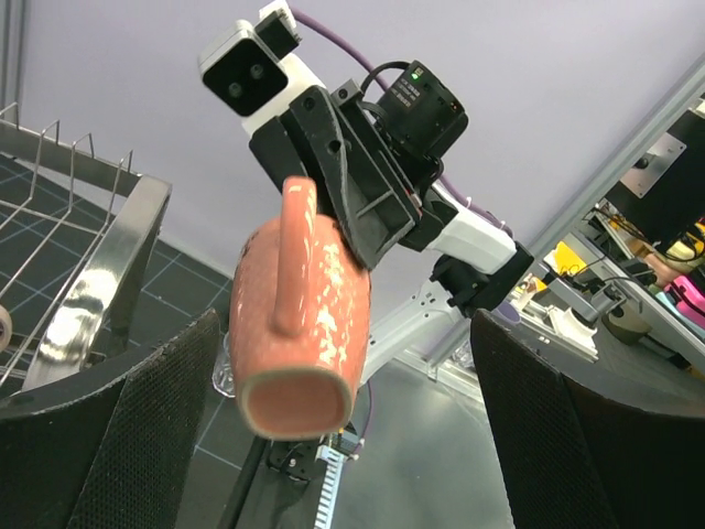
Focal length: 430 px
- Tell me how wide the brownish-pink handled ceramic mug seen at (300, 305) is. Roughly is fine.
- 59 mm
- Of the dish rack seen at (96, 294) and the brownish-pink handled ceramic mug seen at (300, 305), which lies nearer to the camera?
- The brownish-pink handled ceramic mug
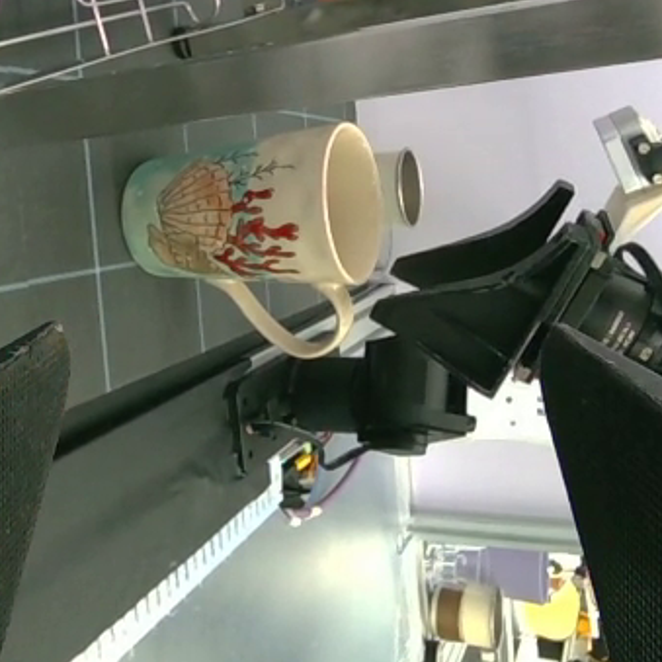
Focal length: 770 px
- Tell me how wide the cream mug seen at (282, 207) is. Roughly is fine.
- 146 mm
